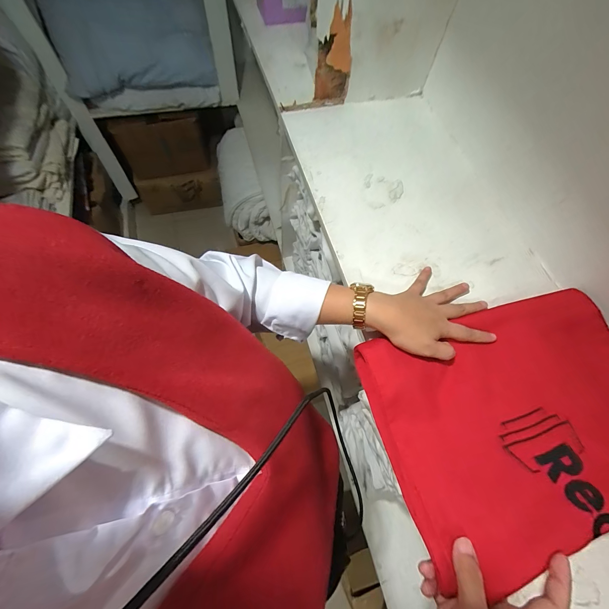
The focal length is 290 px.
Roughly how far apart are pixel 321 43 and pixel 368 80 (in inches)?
4.74

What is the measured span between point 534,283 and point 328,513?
0.42m

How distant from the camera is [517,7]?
517 millimetres

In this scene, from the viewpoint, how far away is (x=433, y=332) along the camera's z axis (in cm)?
34.7

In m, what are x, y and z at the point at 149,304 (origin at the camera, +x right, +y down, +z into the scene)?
(-0.109, 0.000, 0.205)

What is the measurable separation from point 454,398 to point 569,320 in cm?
20.3

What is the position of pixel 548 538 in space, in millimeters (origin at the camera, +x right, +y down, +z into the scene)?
(226, 216, 269)

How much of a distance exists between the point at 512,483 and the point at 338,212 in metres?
0.41

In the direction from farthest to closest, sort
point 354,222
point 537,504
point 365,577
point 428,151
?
1. point 365,577
2. point 428,151
3. point 354,222
4. point 537,504

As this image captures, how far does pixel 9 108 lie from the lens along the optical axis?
917mm

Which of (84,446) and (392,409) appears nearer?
(84,446)

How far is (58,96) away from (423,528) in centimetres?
188.9

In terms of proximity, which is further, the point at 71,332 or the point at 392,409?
the point at 392,409

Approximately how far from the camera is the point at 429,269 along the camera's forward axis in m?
0.42

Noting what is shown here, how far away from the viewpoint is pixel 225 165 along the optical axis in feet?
4.58

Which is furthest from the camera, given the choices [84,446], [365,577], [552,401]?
[365,577]

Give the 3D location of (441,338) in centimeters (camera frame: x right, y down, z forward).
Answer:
(16.8, 4.1, 35.8)

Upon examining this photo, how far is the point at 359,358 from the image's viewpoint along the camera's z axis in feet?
1.21

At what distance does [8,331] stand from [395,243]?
1.422ft

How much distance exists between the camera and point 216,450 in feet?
0.69

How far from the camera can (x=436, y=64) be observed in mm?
569

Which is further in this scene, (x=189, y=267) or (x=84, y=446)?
(x=189, y=267)

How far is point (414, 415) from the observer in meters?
0.33
